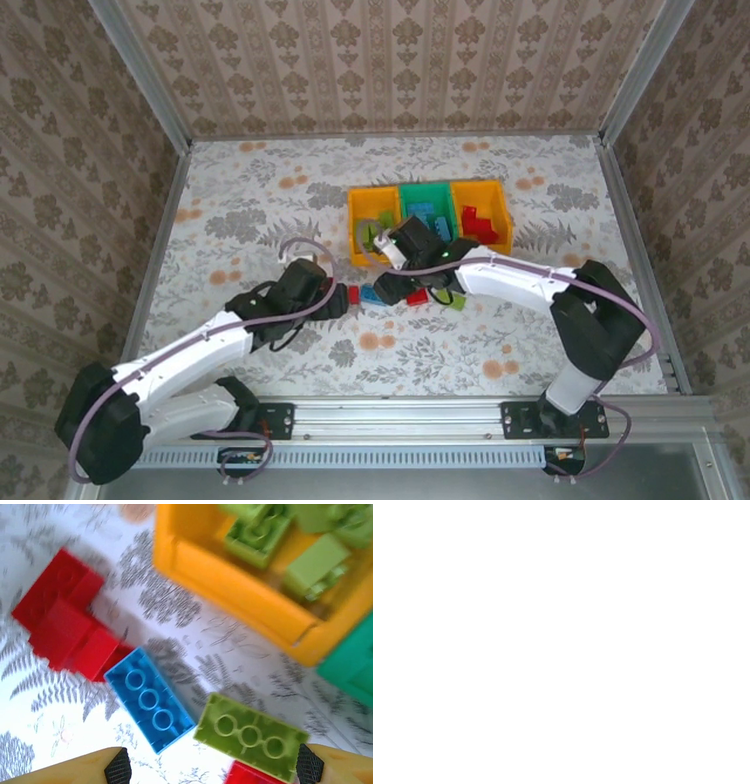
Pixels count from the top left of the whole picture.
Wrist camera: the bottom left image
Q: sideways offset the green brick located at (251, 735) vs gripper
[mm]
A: 24 mm to the right or so.
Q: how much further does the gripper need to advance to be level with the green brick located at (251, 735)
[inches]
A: Still 2.1 in.
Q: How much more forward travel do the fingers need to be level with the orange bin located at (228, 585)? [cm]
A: Around 8.2 cm to go.
